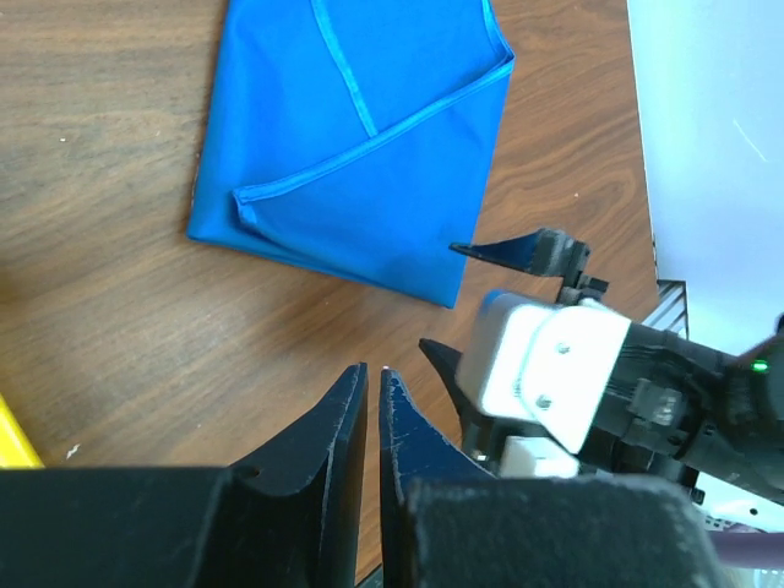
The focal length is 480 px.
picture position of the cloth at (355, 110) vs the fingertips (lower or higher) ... higher
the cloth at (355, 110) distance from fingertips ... 0.25 meters
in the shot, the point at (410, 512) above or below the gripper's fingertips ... below
